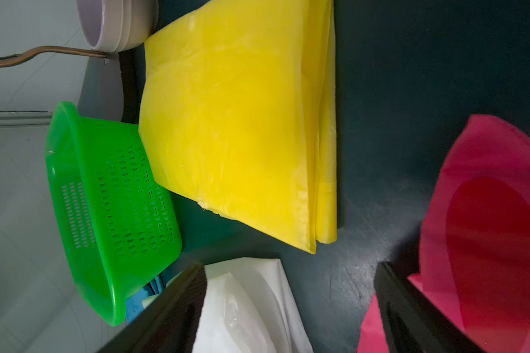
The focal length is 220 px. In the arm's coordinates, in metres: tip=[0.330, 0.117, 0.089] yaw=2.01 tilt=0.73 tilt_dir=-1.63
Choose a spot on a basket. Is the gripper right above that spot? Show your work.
Basket: pixel (113, 207)
Where the gripper would land: (350, 218)
Offset right in the image ~ -0.260 m
Offset up in the image ~ -0.031 m (as if seen from straight overhead; perspective puts the point's pixel above the landing spot)
Image right, in the arm's axes = (cos(yaw), sin(yaw)) = (cos(2.01), sin(2.01)) = (-0.425, 0.905)
Image up, in the arm's axes = (-sin(yaw), cos(yaw)) = (-0.905, -0.425)
Move = offset right * image right + offset up * image up = -0.260 * (-0.425, 0.905) + (-0.031) * (-0.905, -0.425) = (0.139, -0.222) m
Target = tip + move = (0.330, 0.117) + (0.139, -0.222) = (0.469, -0.105) m
Length of the move = sqrt(0.139**2 + (-0.222)**2) = 0.262 m
Lined up (within 0.02 m)? 0.262 >= 0.02, so no
